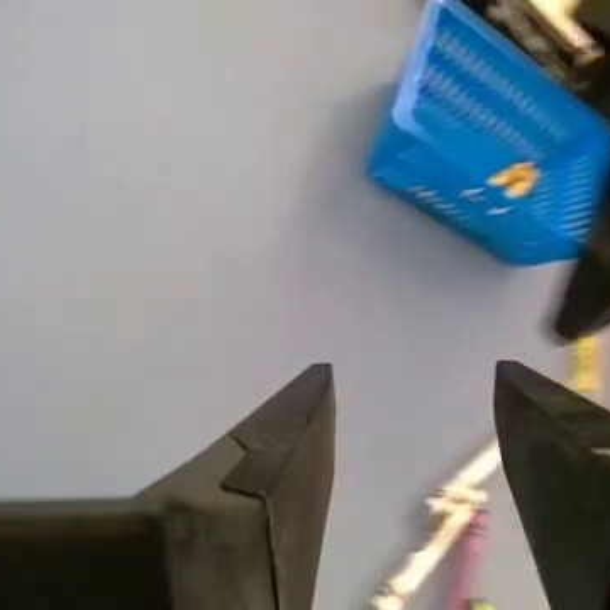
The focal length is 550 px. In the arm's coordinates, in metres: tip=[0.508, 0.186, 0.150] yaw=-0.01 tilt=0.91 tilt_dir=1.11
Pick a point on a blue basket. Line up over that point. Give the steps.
Blue basket: pixel (483, 117)
Spot straight below the gripper: (206, 479)
Error right in the image ≈ 0.155 m
Error up in the image ≈ 0.246 m
Image right, in the arm's axes = (cos(yaw), sin(yaw)) = (cos(-0.01), sin(-0.01)) = (1.000, -0.010)
Image up, in the arm's axes = (-sin(yaw), cos(yaw)) = (0.010, 1.000)
Move = error right * image right + error up * image up = 0.155 * (1.000, -0.010) + 0.246 * (0.010, 1.000) = (0.157, 0.244) m
Target = tip + move = (0.508, 0.186) + (0.157, 0.244) = (0.665, 0.430) m
Length of the move = sqrt(0.157^2 + 0.244^2) = 0.290 m
Lined up before moving (within 0.02 m)? 0.290 >= 0.02, so no
